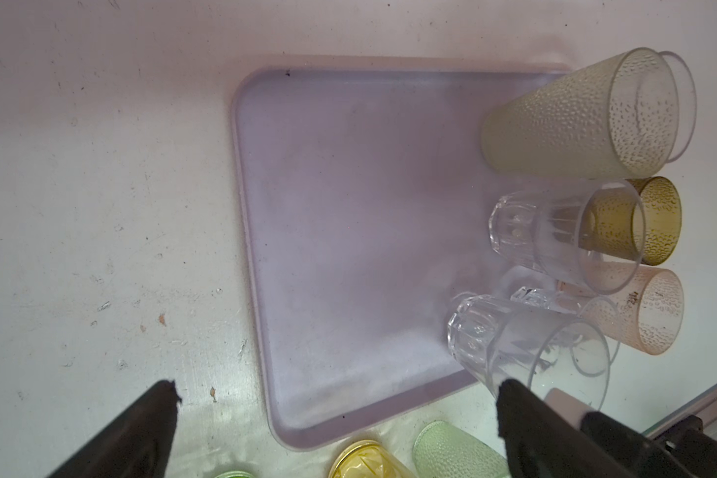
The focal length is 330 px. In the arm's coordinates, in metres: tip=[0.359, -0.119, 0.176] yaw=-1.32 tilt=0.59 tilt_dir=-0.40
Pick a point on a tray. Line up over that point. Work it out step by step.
Tray: at (371, 189)
Spot straight below the gripper: (254, 286)
Offset right in the image ≈ 0.095 m
Offset up in the image ≈ 0.068 m
Image right, in the arm's axes = (cos(yaw), sin(yaw)) = (cos(-1.32), sin(-1.32)) = (0.248, -0.969)
Image up, in the arm's axes = (-sin(yaw), cos(yaw)) = (0.969, 0.248)
Move = offset right · image right + offset up · image up = 0.095 · (0.248, -0.969) + 0.068 · (0.969, 0.248) = (0.089, -0.075) m
New position = tip + move = (0.359, -0.119) + (0.089, -0.075) = (0.448, -0.194) m
Length of the move = √(0.089² + (-0.075)²) = 0.116 m
Lined up before the move (within 0.02 m)? 0.116 ≥ 0.02, so no
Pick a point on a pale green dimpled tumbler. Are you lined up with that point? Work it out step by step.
Pale green dimpled tumbler: at (460, 468)
Spot straight below the gripper: (254, 286)
Offset right in the image ≈ 0.151 m
Offset up in the image ≈ -0.138 m
Image right, in the arm's axes = (cos(yaw), sin(yaw)) = (cos(-1.32), sin(-1.32)) = (0.248, -0.969)
Image up, in the arm's axes = (-sin(yaw), cos(yaw)) = (0.969, 0.248)
Move = offset right · image right + offset up · image up = 0.151 · (0.248, -0.969) + (-0.138) · (0.969, 0.248) = (-0.096, -0.181) m
New position = tip + move = (0.359, -0.119) + (-0.096, -0.181) = (0.263, -0.300) m
Length of the move = √((-0.096)² + (-0.181)²) = 0.205 m
Lined up (within 0.02 m)? 0.205 ≥ 0.02, so no
